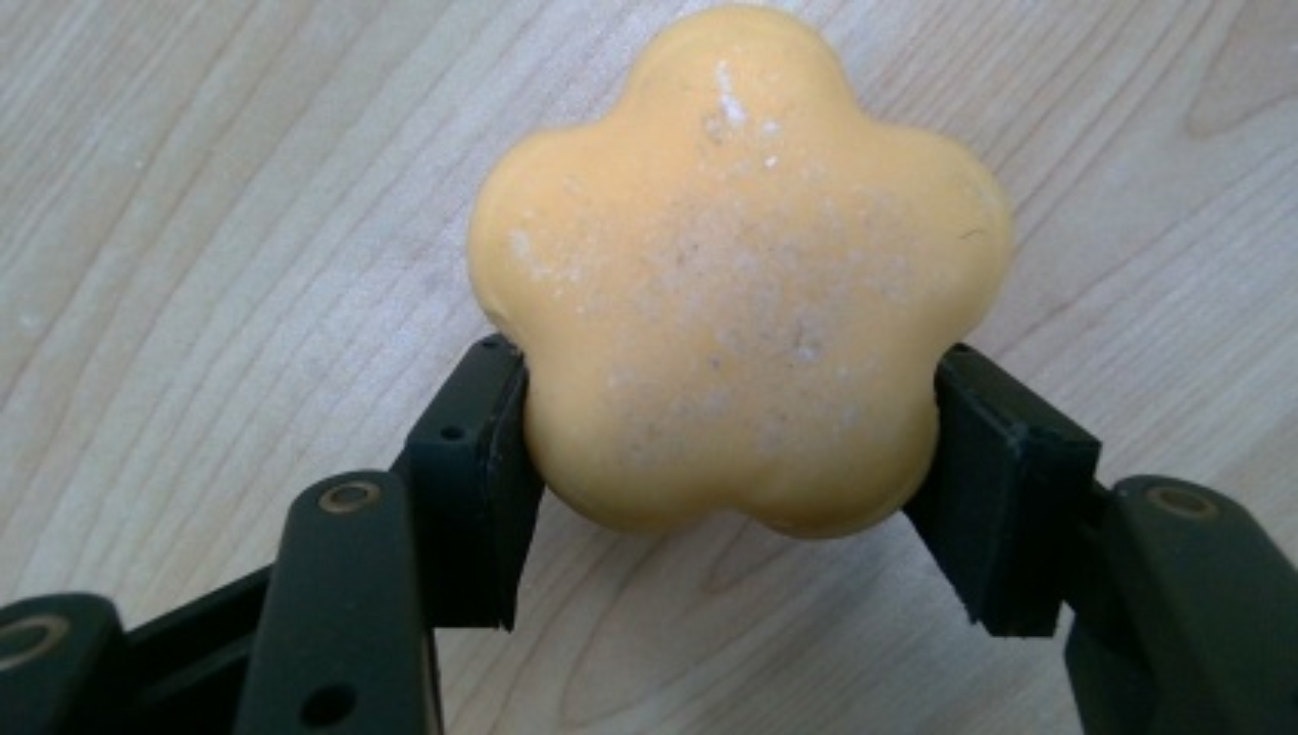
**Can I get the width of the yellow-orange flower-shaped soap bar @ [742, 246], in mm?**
Around 62 mm

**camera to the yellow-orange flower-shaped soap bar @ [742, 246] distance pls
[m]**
Around 0.073 m

